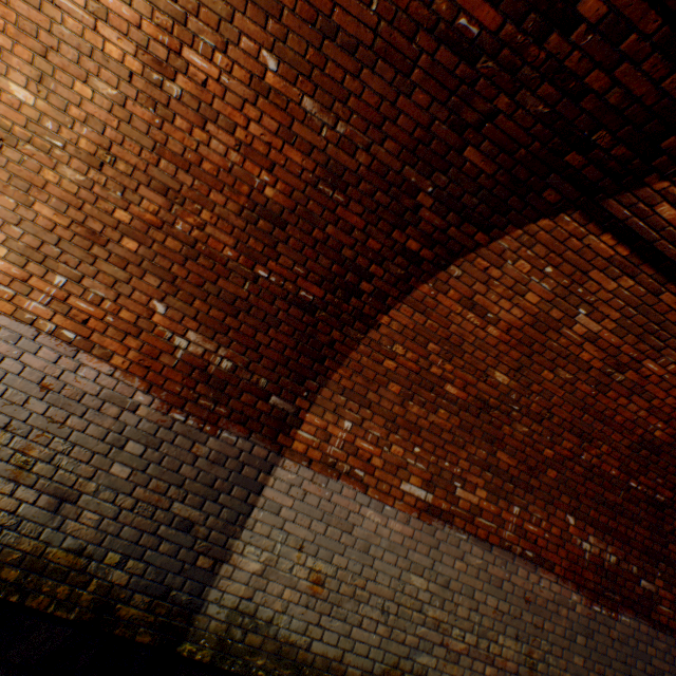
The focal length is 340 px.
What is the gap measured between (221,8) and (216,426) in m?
3.14

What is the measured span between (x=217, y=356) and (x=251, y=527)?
4.97 ft

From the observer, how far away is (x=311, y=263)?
3.21 meters

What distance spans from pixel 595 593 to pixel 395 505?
2.75 meters

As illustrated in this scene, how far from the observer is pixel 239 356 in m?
3.15

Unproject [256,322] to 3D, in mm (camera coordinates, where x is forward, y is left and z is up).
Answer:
(3213, 778, 146)

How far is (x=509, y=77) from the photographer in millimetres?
2043

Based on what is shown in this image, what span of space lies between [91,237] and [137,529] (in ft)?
8.04

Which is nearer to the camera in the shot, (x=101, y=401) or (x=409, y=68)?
(x=409, y=68)

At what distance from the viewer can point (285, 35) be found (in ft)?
7.73

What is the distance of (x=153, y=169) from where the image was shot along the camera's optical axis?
115 inches

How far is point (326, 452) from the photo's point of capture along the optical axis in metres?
3.24

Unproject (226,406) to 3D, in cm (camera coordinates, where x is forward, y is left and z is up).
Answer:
(304, 100, -61)

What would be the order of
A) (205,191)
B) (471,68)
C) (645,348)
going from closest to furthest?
(471,68), (205,191), (645,348)

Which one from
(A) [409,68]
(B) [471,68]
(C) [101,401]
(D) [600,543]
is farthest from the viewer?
(D) [600,543]

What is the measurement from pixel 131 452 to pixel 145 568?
2.88 ft

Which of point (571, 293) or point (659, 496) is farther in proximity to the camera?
point (659, 496)

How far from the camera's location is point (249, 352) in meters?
3.18

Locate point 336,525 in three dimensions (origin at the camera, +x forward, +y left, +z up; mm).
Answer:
(3127, 15, -1734)

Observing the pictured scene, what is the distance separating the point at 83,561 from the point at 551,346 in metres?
4.49

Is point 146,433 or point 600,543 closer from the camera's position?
point 146,433

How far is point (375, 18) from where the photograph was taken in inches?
80.9

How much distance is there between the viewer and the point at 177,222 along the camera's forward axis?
3.03 meters
